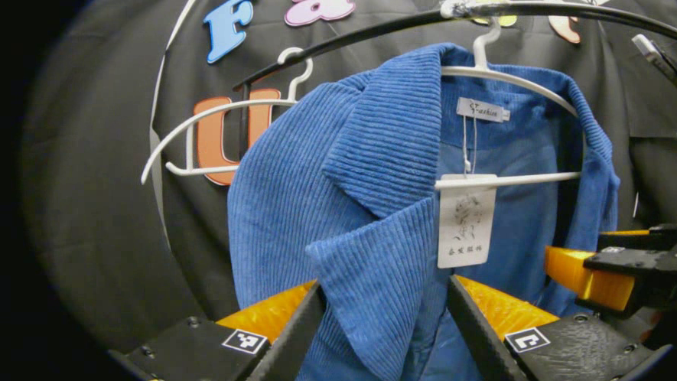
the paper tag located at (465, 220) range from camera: 14.5 centimeters
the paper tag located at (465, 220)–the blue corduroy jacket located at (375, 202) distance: 6.9 centimeters
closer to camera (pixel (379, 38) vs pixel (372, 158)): pixel (372, 158)
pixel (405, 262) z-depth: 12.1 centimeters
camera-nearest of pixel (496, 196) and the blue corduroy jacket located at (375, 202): the blue corduroy jacket located at (375, 202)
